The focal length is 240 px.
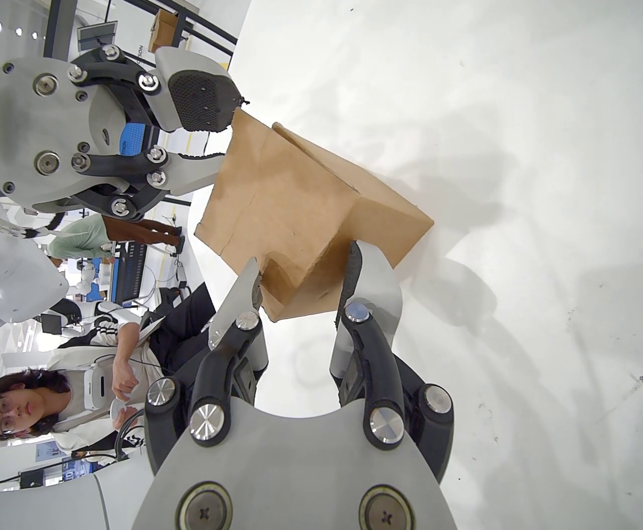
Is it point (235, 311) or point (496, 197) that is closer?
point (235, 311)

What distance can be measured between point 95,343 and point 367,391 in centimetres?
126.1

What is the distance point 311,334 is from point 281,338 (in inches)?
1.87

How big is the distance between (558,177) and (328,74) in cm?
20.7

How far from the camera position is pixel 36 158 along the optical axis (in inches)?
4.05

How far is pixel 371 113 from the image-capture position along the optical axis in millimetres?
182

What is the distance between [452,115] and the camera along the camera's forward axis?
13.6 cm

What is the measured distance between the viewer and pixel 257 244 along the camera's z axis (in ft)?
0.422

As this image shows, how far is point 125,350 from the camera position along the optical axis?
0.893 metres

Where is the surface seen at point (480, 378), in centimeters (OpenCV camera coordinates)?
(9.3, 6.4, 12.0)

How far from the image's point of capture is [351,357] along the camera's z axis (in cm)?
8.2

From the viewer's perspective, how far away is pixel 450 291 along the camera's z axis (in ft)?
0.441

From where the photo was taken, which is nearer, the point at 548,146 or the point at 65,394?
the point at 548,146

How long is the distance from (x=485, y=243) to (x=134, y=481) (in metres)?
0.445

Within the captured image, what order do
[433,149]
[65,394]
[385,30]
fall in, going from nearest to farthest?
[433,149] → [385,30] → [65,394]

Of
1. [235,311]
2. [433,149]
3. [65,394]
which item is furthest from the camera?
[65,394]

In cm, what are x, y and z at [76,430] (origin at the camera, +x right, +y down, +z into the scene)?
(-84.8, 64.8, 83.6)

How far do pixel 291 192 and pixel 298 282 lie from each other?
43 mm

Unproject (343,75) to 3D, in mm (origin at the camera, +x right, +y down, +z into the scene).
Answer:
(34, -162, 207)

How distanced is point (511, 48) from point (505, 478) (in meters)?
0.223

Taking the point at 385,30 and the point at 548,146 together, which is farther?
the point at 385,30

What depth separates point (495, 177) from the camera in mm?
119

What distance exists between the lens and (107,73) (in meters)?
0.111
